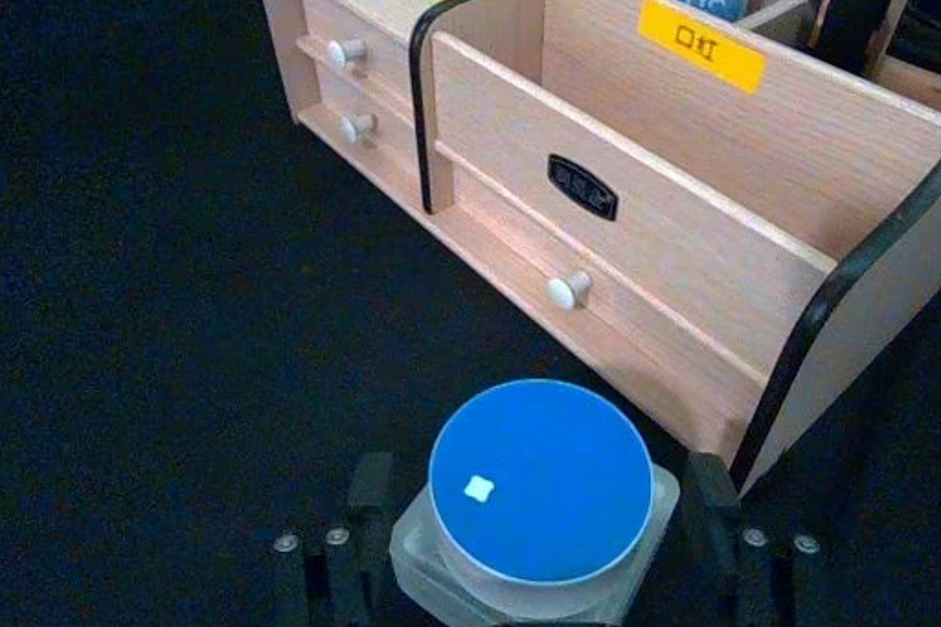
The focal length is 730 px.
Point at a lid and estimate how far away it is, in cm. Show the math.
Pixel: (541, 480)
Edge pixels: (430, 481), (651, 481)
Size in the image = 651 - 430 = 221 px
True size ≈ 5.1 cm
Distance = focal length × true size / size in the image = 730 × 5.1 / 221 = 16.8 cm
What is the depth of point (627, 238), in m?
0.223
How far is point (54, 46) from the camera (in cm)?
42.9
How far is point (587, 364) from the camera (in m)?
0.265
